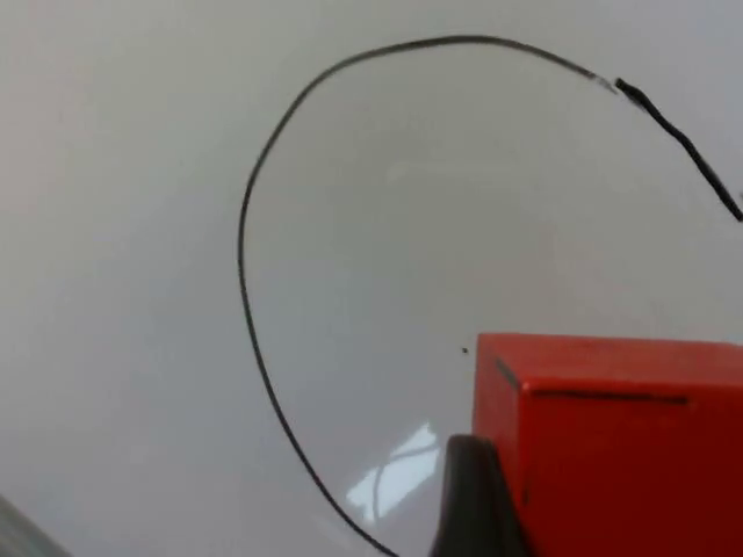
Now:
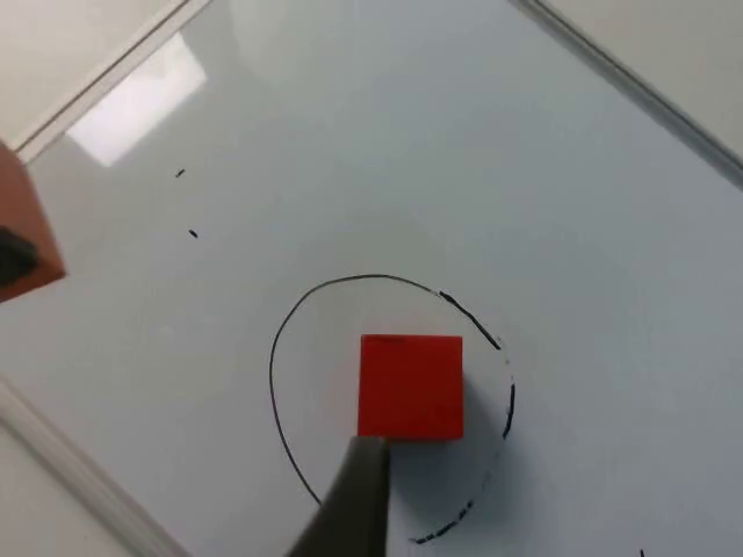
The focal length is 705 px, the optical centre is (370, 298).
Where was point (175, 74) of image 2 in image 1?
out of view
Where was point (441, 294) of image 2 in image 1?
[619, 85]
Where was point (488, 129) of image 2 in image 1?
out of view
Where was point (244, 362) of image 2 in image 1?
[184, 245]
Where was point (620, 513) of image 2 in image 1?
out of view
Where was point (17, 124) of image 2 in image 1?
out of view
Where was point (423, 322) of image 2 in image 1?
[571, 157]
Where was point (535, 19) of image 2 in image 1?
out of view
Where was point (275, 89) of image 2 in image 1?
out of view
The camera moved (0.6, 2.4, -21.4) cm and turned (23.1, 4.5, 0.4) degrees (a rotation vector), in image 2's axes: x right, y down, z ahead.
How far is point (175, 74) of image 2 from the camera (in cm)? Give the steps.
Match in image 1: out of view, so can't triangulate
Estimated depth: about 42.7 cm
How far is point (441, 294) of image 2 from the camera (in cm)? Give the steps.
Match in image 1: (619, 85)
Lens distortion: small
Without the rotation = (619, 85) rotated by (-23.1, -4.5, -0.4) degrees = (549, 376)
Parallax in x = 549 - 441 = 108 px
Pixels from centre = 549 - 370 = 179 px
Depth = (focal length * move right - pixels from centre * move ahead) / parallax = (705 * 0.6 - 179 * (-21.4)) / 108 = (423 - (-3830.6)) / 108 = 4253.6 / 108 = 39.4 cm
